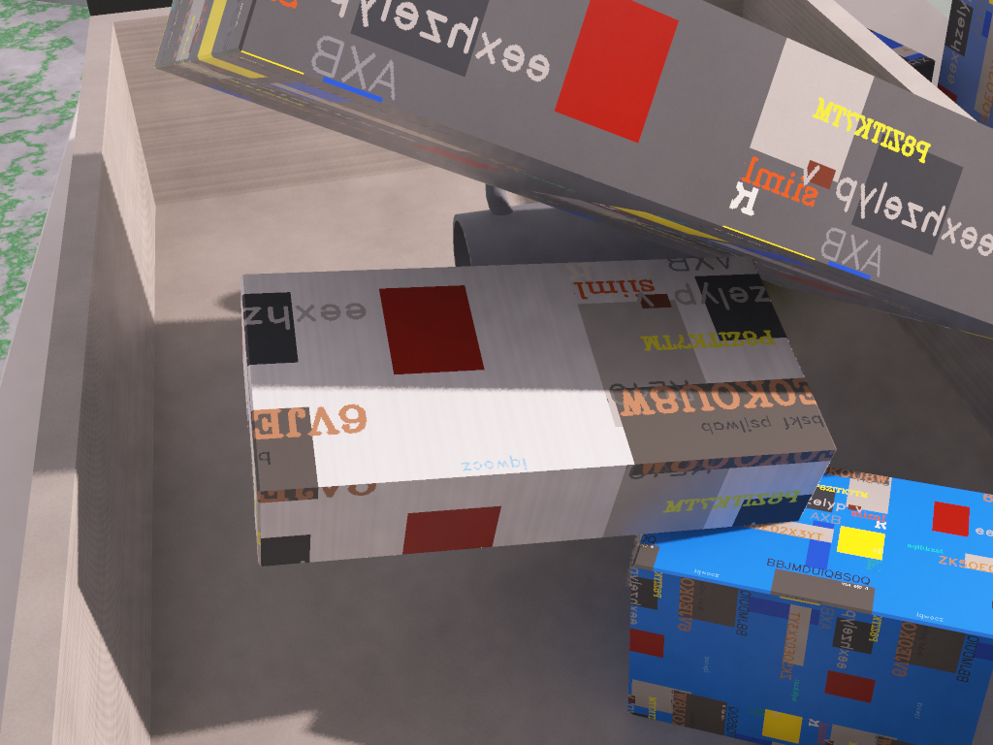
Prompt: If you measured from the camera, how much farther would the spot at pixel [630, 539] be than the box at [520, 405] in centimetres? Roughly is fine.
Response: Around 14 cm.

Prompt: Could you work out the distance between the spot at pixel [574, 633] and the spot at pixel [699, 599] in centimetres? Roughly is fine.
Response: Around 9 cm.

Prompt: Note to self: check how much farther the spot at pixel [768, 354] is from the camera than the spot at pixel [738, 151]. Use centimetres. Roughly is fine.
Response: Around 7 cm.

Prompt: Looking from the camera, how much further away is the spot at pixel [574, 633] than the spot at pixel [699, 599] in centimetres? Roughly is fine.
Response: Around 8 cm.

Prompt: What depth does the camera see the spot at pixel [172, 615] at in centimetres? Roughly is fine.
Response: Around 51 cm.

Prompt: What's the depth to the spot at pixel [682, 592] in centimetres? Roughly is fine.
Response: Around 42 cm.

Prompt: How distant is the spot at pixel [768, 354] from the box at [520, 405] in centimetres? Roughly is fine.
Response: Around 9 cm.

